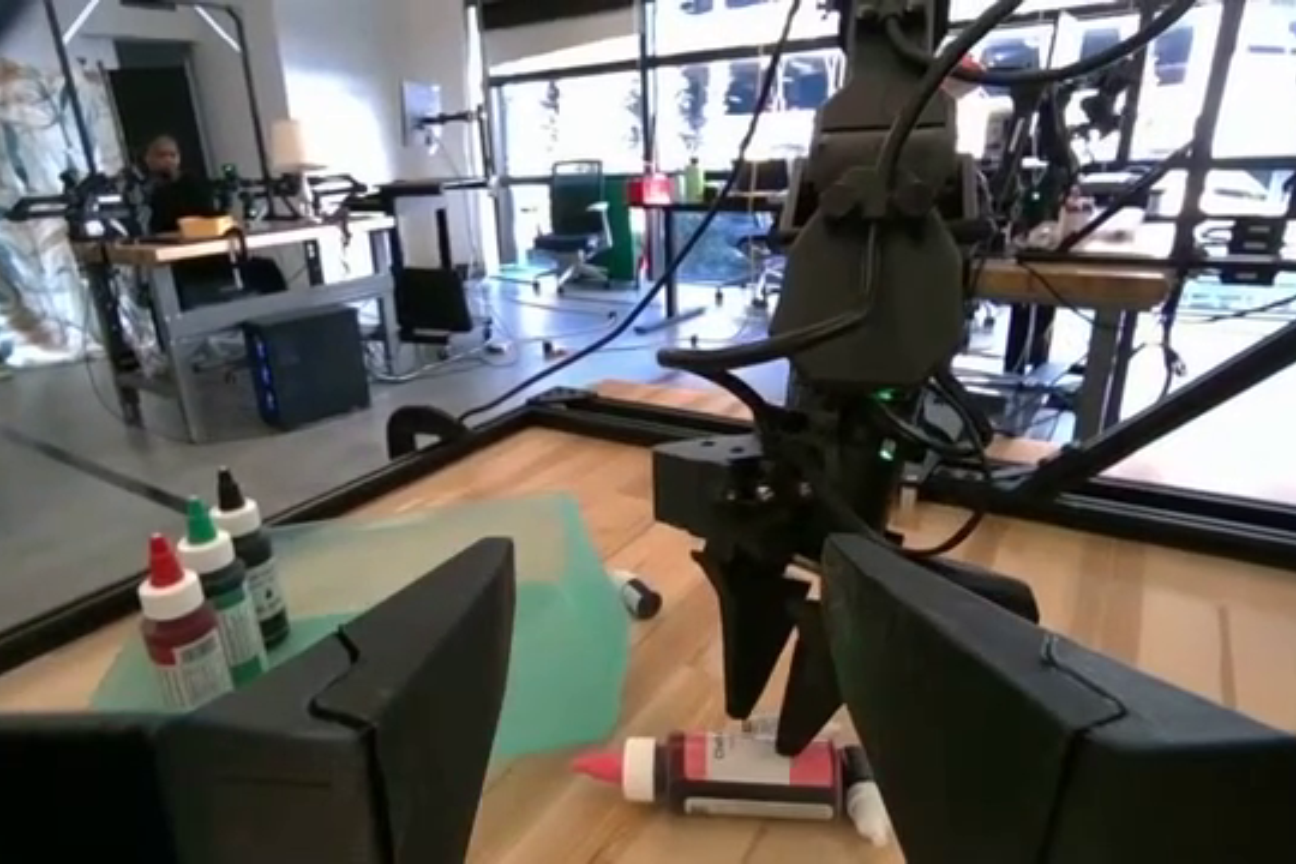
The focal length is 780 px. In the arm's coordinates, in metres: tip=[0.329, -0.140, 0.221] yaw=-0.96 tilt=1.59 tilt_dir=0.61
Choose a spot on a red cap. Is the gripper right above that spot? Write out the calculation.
Red cap: at (162, 560)
Where the gripper would land: below the image
Offset right in the image ~ -0.227 m
Offset up in the image ~ 0.243 m
Image right, in the arm's axes = (cos(yaw), sin(yaw)) = (cos(-0.96), sin(-0.96)) = (0.574, -0.819)
Image up, in the arm's axes = (-sin(yaw), cos(yaw)) = (0.819, 0.574)
Move = offset right * image right + offset up * image up = -0.227 * (0.574, -0.819) + 0.243 * (0.819, 0.574) = (0.069, 0.325) m
Target = tip + move = (0.329, -0.140) + (0.069, 0.325) = (0.398, 0.185) m
Distance to move = sqrt(0.069**2 + 0.325**2) = 0.332 m
Lined up (within 0.02 m)? 0.332 >= 0.02, so no
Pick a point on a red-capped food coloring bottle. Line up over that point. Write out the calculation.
Red-capped food coloring bottle: at (183, 644)
Where the gripper would land: below the image
Offset right in the image ~ -0.218 m
Offset up in the image ~ 0.233 m
Image right, in the arm's axes = (cos(yaw), sin(yaw)) = (cos(-0.96), sin(-0.96)) = (0.574, -0.819)
Image up, in the arm's axes = (-sin(yaw), cos(yaw)) = (0.819, 0.574)
Move = offset right * image right + offset up * image up = -0.218 * (0.574, -0.819) + 0.233 * (0.819, 0.574) = (0.066, 0.312) m
Target = tip + move = (0.329, -0.140) + (0.066, 0.312) = (0.395, 0.172) m
Distance to move = sqrt(0.066**2 + 0.312**2) = 0.319 m
Already lined up (within 0.02 m)? 0.319 >= 0.02, so no
